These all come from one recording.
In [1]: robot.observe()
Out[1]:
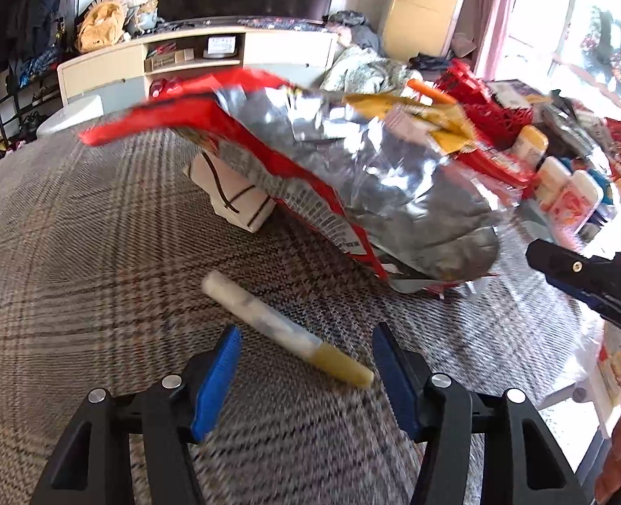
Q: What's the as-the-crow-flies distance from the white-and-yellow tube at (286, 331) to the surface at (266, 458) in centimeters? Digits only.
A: 6.3
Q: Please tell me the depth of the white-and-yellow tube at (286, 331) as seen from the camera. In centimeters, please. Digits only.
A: 12.5
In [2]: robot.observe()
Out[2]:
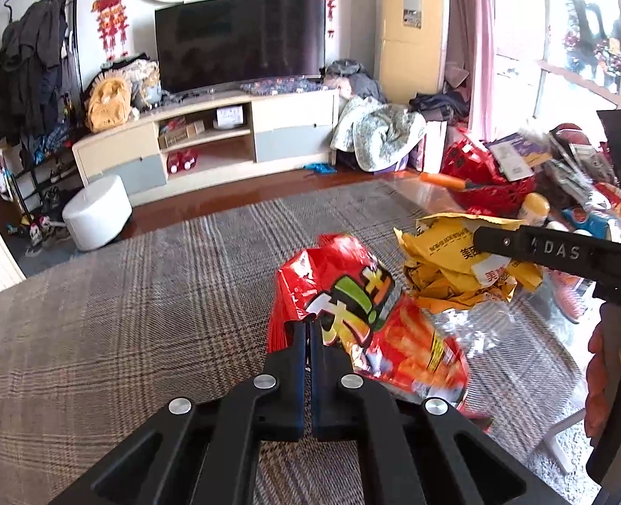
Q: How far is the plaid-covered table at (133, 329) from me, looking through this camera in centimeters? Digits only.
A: 27.1
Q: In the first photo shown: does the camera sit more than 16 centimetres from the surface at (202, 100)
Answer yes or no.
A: no
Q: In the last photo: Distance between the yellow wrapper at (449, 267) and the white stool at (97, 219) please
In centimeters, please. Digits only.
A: 123.1
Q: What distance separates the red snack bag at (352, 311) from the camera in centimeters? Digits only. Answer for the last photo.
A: 17.2
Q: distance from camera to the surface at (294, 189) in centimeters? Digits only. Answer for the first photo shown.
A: 12.0
